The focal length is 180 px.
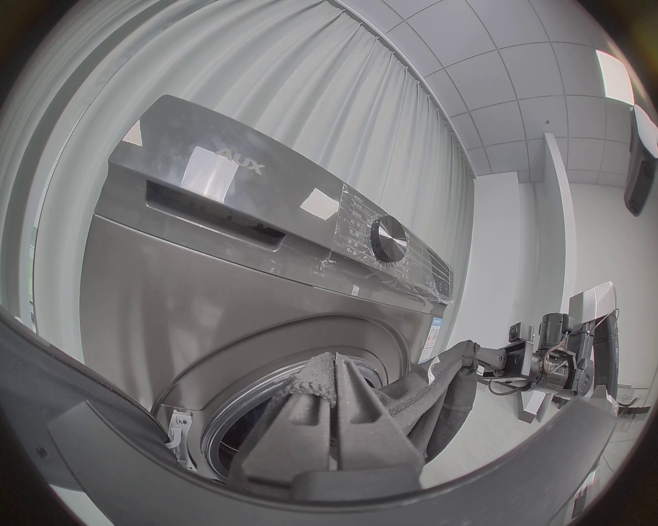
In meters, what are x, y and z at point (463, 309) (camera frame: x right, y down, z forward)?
(1.720, 0.609, 1.902)

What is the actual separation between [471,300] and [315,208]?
100.38 inches

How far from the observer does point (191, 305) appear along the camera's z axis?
0.120 metres

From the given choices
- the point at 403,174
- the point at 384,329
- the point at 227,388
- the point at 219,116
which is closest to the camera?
the point at 219,116

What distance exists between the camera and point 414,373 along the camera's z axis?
0.099 m

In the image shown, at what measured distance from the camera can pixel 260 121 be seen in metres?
0.583

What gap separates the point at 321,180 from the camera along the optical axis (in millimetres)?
173

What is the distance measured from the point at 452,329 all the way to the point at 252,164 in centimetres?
261.5

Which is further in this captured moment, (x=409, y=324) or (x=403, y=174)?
(x=403, y=174)

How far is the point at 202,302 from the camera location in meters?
0.125

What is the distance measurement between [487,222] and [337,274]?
2.882 m

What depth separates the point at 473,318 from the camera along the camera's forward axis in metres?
1.774

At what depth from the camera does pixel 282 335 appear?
17.5cm

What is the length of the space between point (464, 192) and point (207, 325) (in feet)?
8.926

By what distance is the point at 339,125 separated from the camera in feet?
2.609

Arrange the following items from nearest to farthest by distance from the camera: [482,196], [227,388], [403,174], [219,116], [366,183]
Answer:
[219,116], [227,388], [366,183], [403,174], [482,196]

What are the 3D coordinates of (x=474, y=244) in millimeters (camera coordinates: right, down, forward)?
(2011, -243, 2020)

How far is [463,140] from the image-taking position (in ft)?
5.694

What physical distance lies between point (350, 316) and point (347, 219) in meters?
0.119

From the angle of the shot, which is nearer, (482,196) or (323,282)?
(323,282)

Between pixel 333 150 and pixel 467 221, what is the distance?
7.025ft

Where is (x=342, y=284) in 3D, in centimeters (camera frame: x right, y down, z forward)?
(1.6, 2.5, 19.4)

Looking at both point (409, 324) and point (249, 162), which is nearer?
point (249, 162)
